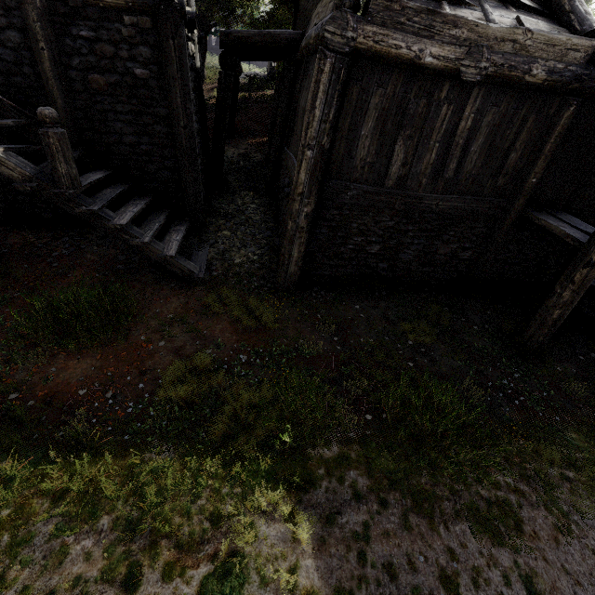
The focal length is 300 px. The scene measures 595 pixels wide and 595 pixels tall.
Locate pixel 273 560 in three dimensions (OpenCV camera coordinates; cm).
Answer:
(-25, 273, 309)

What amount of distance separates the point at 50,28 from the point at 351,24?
595cm

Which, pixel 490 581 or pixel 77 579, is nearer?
pixel 77 579

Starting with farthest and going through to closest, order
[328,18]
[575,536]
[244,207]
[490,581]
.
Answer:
[244,207], [328,18], [575,536], [490,581]

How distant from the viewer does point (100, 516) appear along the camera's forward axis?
323 cm

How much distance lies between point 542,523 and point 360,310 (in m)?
4.44

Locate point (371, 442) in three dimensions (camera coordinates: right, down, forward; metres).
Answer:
(1.08, 2.13, 4.35)

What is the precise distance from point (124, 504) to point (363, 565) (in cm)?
271

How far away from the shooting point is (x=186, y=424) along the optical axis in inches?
168

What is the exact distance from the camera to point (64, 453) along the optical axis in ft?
12.2

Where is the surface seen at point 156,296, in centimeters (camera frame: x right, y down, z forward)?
(-313, -3, 661)

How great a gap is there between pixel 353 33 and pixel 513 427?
6.94 m

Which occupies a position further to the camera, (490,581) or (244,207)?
(244,207)

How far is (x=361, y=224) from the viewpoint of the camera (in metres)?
6.79

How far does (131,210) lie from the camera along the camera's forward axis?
6.74 m

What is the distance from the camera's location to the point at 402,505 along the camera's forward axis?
143 inches

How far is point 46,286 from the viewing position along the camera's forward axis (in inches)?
252

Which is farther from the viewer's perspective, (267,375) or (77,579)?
(267,375)

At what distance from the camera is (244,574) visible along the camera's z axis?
2986 millimetres

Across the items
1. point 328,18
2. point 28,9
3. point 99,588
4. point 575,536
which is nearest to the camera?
point 99,588

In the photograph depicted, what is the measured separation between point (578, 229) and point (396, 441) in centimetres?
592

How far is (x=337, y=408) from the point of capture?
474cm

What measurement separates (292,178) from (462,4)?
169 inches
